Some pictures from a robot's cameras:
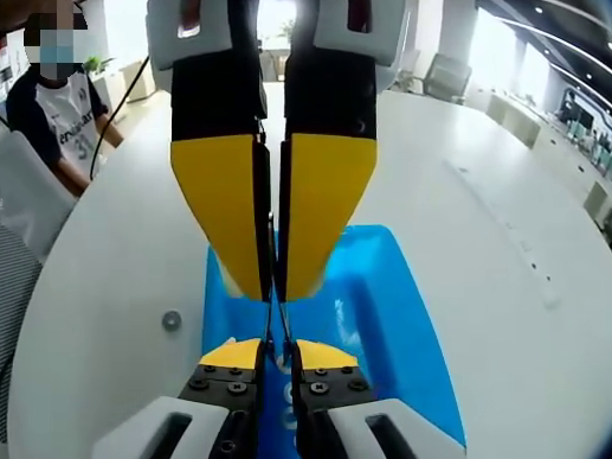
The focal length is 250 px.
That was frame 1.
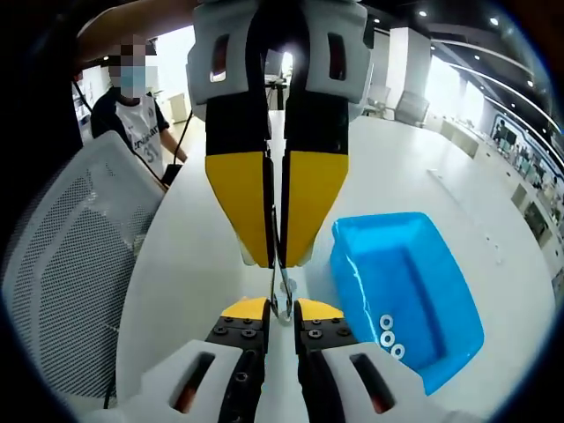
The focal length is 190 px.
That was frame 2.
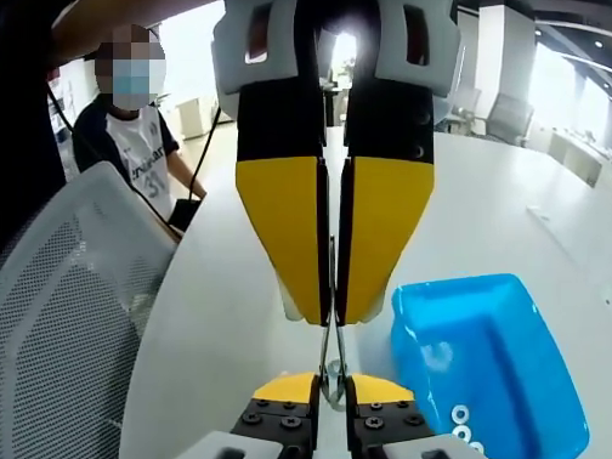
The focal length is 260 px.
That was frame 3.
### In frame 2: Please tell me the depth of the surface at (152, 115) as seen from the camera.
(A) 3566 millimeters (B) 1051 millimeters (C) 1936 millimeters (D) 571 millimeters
(D) 571 millimeters

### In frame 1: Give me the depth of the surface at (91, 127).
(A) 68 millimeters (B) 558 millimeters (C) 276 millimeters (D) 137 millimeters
(B) 558 millimeters

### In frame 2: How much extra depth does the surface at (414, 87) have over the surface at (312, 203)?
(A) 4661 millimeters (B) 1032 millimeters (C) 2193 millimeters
(C) 2193 millimeters

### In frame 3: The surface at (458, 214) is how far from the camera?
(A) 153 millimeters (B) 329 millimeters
(B) 329 millimeters

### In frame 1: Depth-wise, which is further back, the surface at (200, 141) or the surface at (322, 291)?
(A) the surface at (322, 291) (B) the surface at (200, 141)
(A) the surface at (322, 291)

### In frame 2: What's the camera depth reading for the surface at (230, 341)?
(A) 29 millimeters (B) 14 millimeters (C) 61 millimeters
(C) 61 millimeters

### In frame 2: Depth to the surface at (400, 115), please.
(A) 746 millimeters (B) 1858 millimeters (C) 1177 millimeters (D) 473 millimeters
(B) 1858 millimeters

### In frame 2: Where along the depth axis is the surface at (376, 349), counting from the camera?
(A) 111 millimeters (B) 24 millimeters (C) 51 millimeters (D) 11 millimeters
(C) 51 millimeters

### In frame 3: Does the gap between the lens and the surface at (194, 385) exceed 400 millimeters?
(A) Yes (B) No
(B) No

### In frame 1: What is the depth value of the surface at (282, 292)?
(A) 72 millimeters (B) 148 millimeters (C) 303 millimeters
(A) 72 millimeters

